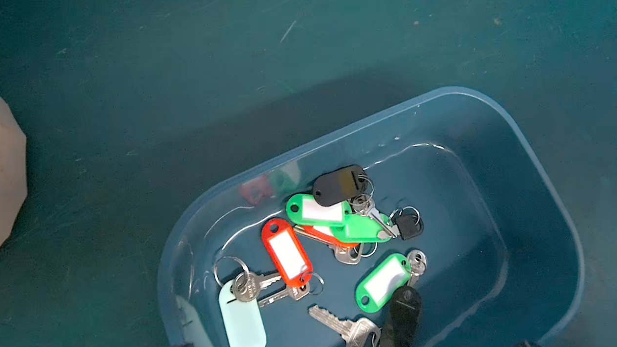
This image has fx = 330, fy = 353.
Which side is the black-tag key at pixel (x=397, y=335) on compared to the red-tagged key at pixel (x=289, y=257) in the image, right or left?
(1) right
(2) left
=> 1
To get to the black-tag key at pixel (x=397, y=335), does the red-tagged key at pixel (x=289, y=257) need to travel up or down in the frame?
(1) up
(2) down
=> 2
